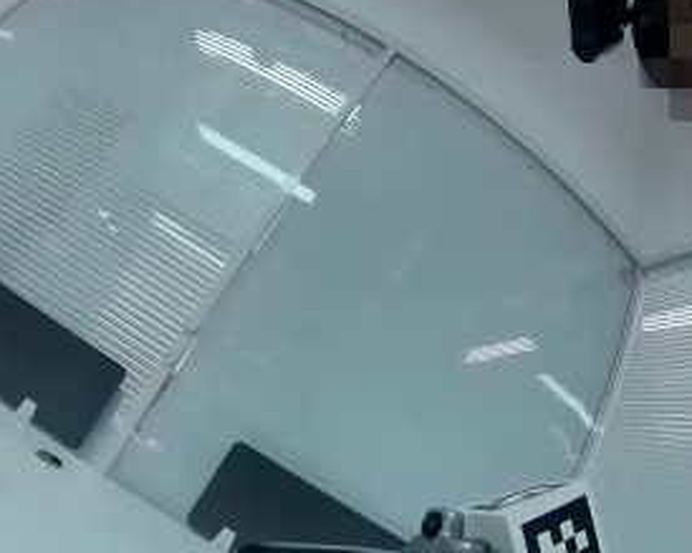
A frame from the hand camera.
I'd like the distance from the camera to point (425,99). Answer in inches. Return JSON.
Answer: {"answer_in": 54.6}
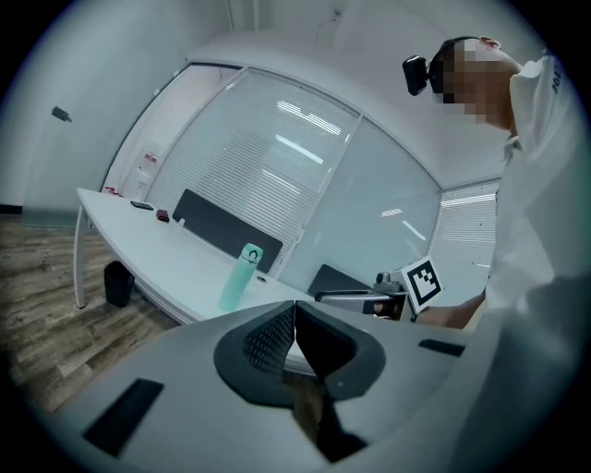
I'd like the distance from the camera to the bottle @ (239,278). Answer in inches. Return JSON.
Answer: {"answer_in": 15.4}
